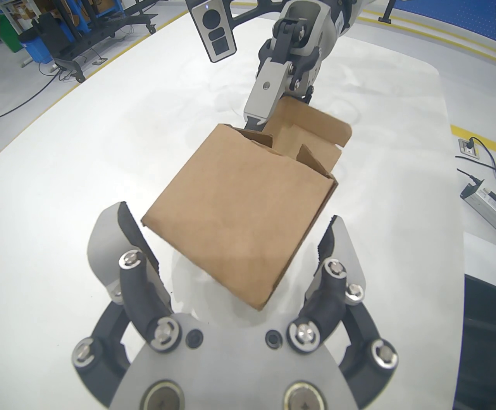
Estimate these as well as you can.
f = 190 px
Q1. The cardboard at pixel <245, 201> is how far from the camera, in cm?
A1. 10.7 cm

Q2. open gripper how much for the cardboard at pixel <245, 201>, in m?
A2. 0.087 m

